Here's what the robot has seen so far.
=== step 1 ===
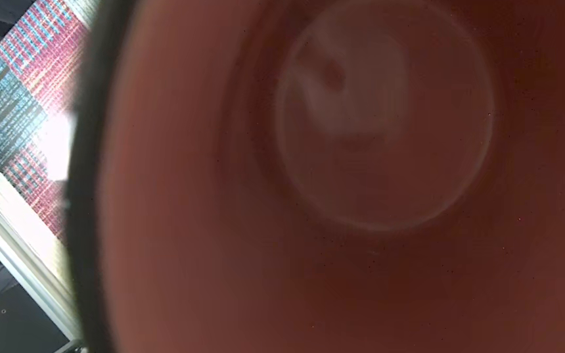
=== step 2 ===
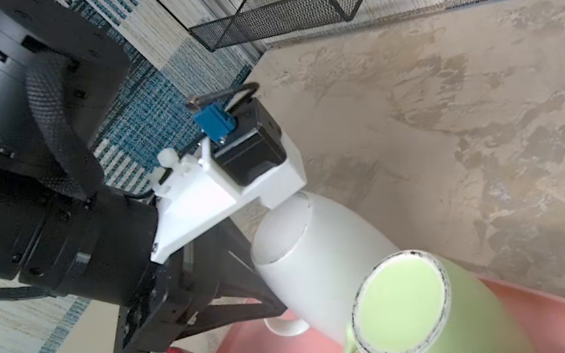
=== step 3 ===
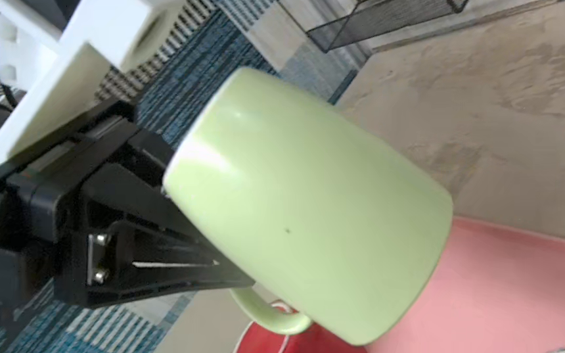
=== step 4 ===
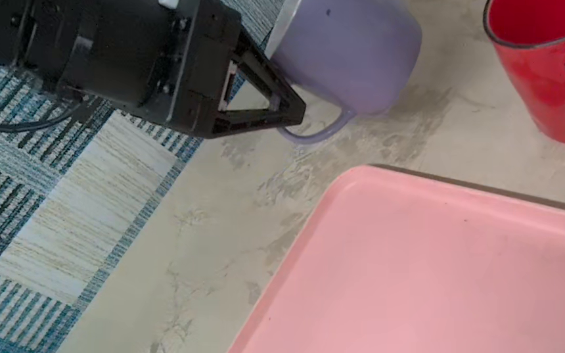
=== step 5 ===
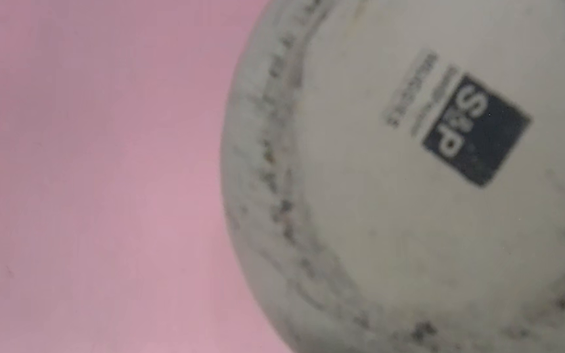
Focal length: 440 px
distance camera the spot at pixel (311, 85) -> 7.5 cm
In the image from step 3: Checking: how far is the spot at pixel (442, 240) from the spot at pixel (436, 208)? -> 1.3 cm
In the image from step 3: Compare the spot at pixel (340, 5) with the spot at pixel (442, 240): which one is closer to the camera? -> the spot at pixel (442, 240)
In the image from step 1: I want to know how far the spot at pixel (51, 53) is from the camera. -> 83.4 cm
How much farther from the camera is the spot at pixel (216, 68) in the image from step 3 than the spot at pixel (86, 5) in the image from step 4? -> 60.0 cm
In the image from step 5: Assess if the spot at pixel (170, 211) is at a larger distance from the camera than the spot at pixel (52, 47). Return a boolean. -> false
